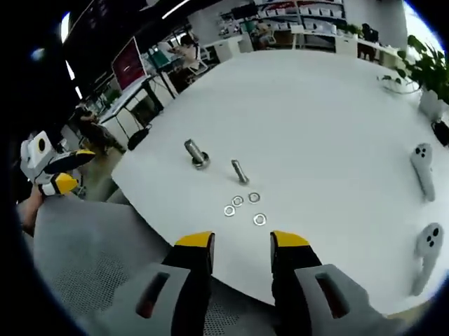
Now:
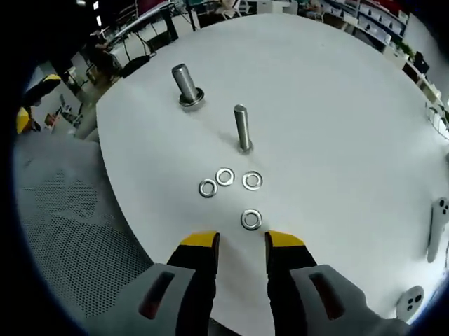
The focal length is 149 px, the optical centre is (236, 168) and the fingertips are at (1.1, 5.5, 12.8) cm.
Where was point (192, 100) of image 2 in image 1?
[202, 161]
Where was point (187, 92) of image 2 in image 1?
[198, 157]
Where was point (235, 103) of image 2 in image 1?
[229, 155]
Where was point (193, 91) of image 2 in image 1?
[201, 155]
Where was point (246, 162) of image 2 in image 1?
[247, 189]
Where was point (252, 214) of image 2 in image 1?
[260, 217]
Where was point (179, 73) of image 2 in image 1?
[190, 147]
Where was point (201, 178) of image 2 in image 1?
[224, 206]
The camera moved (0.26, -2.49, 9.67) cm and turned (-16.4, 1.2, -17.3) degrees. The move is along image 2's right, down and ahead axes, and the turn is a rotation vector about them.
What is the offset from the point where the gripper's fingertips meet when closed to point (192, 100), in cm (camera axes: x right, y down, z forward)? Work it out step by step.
Match in image 1: (202, 161)
Lens distortion: too large to triangulate
Estimated depth ≈ 17.7 cm
Right of the camera ≈ -5.8 cm
Down from the camera ≈ -9.0 cm
Offset = (right, down, depth) − fingertips = (-5.8, -9.0, 17.7) − (1.1, 5.5, 12.8) = (-6.9, -14.5, 4.9) cm
If I closed now, would that point be between the fingertips? no
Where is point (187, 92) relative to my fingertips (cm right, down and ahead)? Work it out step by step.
Match in image 1: (198, 157)
Lens distortion: too large to triangulate
Estimated depth ≈ 16.4 cm
Right of the camera ≈ -6.1 cm
Down from the camera ≈ -9.7 cm
Offset = (right, down, depth) − fingertips = (-6.1, -9.7, 16.4) − (1.1, 5.5, 12.8) = (-7.2, -15.2, 3.6) cm
If I closed now, would that point be between the fingertips? no
